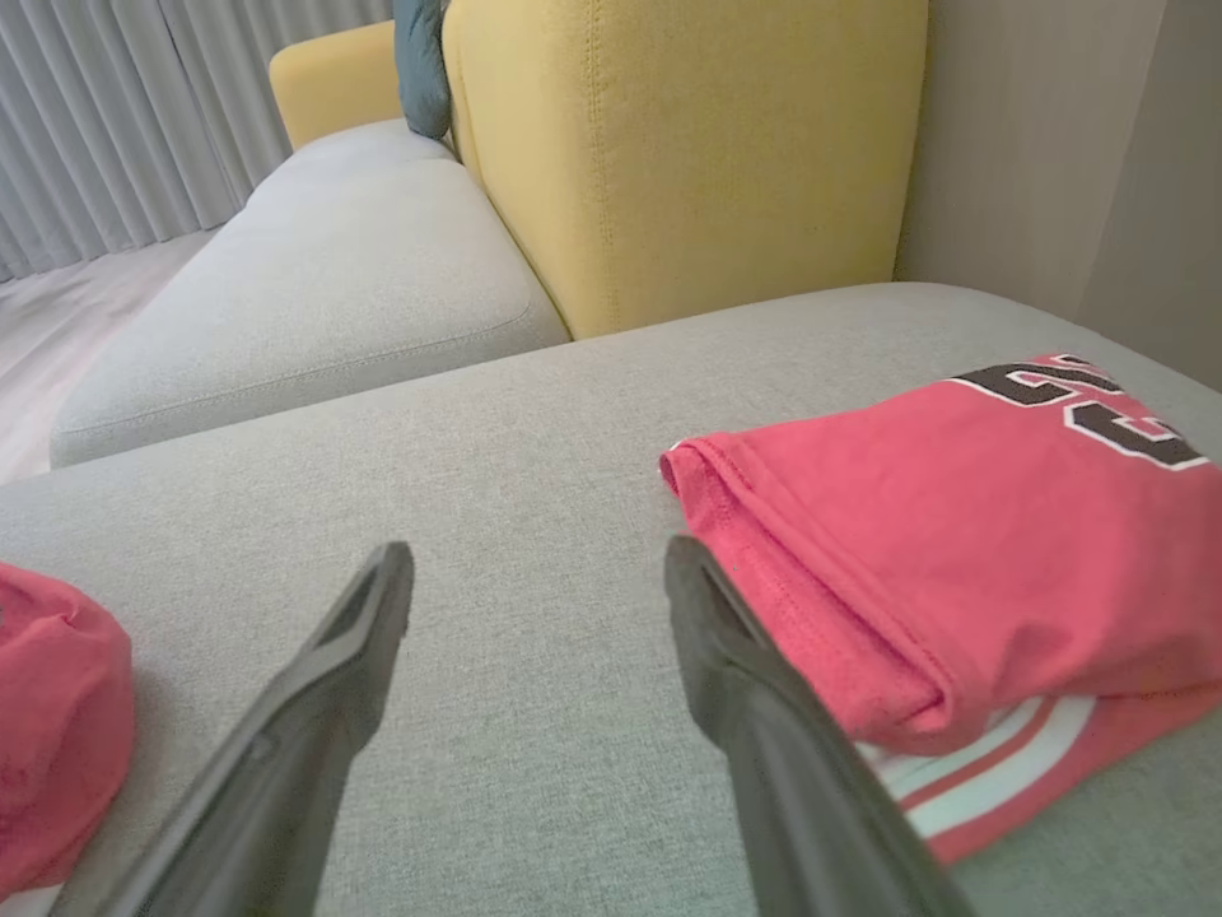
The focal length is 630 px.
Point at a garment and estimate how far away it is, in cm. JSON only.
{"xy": [1024, 583], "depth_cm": 17.1}
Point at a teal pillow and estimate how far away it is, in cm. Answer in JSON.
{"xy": [430, 91], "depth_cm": 157.9}
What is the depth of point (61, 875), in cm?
19.4
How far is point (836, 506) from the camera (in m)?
0.209
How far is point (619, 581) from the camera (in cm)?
25.1
